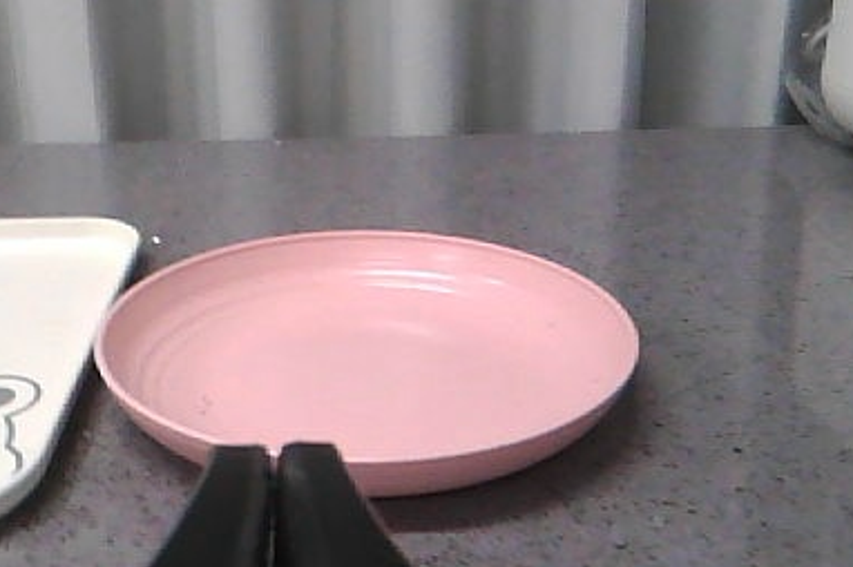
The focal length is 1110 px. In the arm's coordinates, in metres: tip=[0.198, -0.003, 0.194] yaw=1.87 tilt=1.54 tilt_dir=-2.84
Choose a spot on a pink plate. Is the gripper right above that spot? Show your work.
Pink plate: at (438, 356)
Going straight down, the gripper lands: below the picture
Offset right in the picture ~ 0.057 m
Offset up in the picture ~ 0.280 m
Picture right, in the arm's axes = (cos(yaw), sin(yaw)) = (cos(1.87), sin(1.87)) = (-0.295, 0.956)
Picture up, in the arm's axes = (-sin(yaw), cos(yaw)) = (-0.956, -0.295)
Move = offset right * picture right + offset up * picture up = 0.057 * (-0.295, 0.956) + 0.280 * (-0.956, -0.295) = (-0.284, -0.028) m
New position = tip + move = (0.198, -0.003) + (-0.284, -0.028) = (-0.086, -0.031) m
Length of the move = sqrt((-0.284)**2 + (-0.028)**2) = 0.285 m
Lined up (within 0.02 m)? 0.285 >= 0.02, so no
